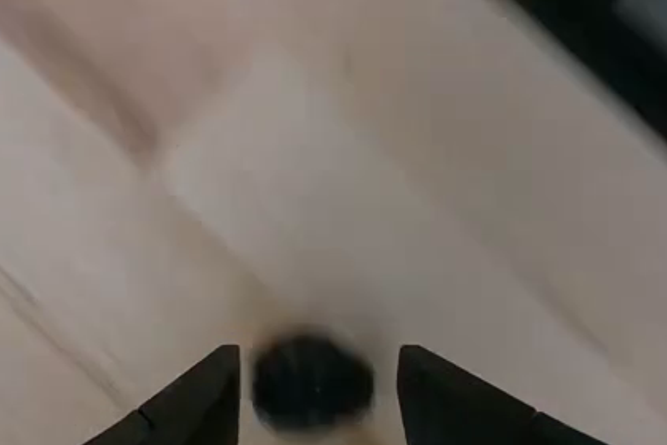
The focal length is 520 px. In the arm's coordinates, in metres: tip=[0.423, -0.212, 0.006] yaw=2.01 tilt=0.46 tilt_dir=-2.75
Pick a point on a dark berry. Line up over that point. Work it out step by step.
Dark berry: at (312, 382)
Spot straight below the gripper: (327, 372)
Gap right in the image ≈ -0.003 m
Gap up in the image ≈ -0.002 m
Image right, in the arm's axes = (cos(yaw), sin(yaw)) = (cos(2.01), sin(2.01)) = (-0.425, 0.905)
Image up, in the arm's axes = (-sin(yaw), cos(yaw)) = (-0.905, -0.425)
Move = gap right · image right + gap up · image up = -0.003 · (-0.425, 0.905) + (-0.002) · (-0.905, -0.425) = (0.003, -0.002) m
Goal = tip + move = (0.423, -0.212) + (0.003, -0.002) = (0.426, -0.214) m
Length of the move = √(0.003² + (-0.002)²) = 0.004 m
Lined up to begin with (within 0.02 m)? 0.004 < 0.02, so yes
